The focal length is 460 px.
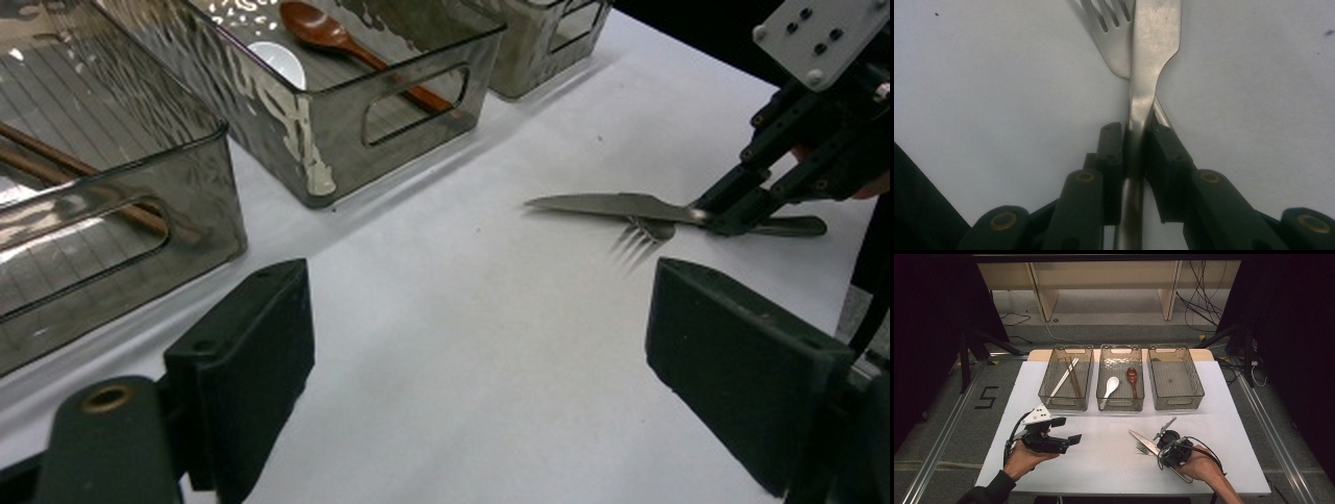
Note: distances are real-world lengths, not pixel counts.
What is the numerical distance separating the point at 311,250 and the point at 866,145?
0.297 meters

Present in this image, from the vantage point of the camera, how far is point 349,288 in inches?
9.22

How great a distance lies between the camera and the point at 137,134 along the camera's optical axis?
0.276m

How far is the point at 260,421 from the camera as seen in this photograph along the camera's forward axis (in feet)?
0.244

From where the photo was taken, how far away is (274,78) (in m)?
0.210

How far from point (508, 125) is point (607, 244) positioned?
0.409ft

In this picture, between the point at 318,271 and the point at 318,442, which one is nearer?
the point at 318,442

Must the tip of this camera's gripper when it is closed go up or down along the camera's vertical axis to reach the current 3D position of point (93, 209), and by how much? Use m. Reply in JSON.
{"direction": "up", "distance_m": 0.023}

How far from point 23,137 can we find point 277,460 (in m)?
0.224

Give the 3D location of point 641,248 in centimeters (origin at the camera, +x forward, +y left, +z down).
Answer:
(28.8, -12.5, -0.2)

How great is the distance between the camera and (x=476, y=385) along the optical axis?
213 mm

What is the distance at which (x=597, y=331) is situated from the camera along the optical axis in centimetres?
24.3

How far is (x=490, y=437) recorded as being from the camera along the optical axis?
0.651 ft

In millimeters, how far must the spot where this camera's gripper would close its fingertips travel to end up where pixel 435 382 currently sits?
111

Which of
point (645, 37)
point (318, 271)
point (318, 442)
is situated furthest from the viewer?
point (645, 37)

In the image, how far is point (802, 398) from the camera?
0.212 ft

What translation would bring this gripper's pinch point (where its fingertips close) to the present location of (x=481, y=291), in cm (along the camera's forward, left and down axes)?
(13.4, -1.1, 1.3)

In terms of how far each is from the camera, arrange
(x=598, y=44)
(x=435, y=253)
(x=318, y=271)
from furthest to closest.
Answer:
1. (x=598, y=44)
2. (x=435, y=253)
3. (x=318, y=271)

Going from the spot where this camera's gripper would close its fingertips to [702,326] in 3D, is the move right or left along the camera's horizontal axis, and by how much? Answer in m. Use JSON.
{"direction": "right", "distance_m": 0.037}

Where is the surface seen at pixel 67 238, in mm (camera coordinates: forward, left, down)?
(220, 184, -7)

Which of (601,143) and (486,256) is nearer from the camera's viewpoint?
(486,256)

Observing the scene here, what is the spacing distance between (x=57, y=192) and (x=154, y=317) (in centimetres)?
7.7

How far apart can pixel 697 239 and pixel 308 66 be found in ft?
1.018

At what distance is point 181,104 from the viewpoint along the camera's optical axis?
20.4 cm

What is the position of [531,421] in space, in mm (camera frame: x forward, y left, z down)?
(206, -40, 76)

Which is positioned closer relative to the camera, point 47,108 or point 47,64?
point 47,108

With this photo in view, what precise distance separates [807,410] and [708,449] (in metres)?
0.178
